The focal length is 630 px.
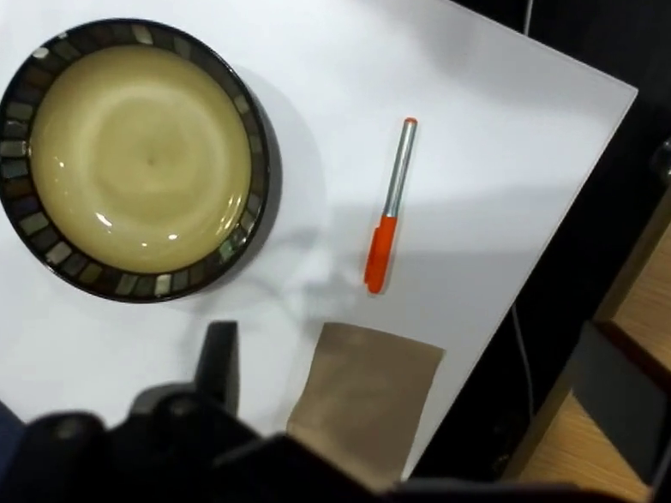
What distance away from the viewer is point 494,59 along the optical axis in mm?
479

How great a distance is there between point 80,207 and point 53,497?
425 mm

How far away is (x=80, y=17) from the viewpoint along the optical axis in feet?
1.52

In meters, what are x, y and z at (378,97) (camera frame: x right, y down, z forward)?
(0.032, -0.116, 0.484)

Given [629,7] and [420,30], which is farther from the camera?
[629,7]

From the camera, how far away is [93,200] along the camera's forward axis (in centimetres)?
48.0

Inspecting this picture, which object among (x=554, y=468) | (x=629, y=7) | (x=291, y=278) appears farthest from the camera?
(x=629, y=7)

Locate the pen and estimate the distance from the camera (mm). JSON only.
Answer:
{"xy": [392, 209], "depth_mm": 502}

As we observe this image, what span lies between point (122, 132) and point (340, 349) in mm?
250

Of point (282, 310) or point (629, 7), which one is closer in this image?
point (282, 310)

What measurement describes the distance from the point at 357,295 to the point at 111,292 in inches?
7.74

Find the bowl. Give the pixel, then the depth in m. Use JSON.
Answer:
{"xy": [141, 159], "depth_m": 0.479}

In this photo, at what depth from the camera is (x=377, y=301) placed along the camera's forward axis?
1.725 ft

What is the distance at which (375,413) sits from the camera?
0.55 metres

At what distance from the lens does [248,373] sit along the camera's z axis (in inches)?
21.32

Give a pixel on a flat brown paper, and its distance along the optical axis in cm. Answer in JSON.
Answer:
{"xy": [372, 383], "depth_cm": 54.6}

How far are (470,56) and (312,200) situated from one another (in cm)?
15.8

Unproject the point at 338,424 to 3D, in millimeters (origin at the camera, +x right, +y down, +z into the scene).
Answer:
(3, 155, 557)

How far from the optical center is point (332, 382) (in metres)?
0.55

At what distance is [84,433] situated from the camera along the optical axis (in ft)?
0.34
